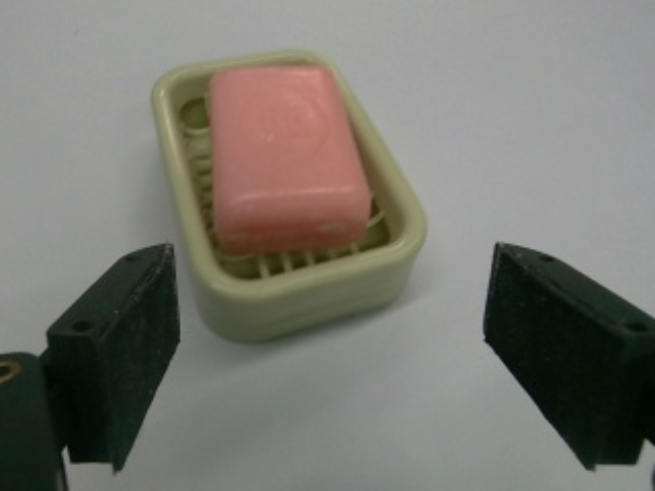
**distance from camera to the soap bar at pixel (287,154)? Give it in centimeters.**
15.2 cm.

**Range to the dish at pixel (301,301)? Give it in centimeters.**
14.9 cm.

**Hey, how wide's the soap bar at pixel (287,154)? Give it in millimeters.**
51 mm.

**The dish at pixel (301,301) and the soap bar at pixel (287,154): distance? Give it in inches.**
2.0 in.

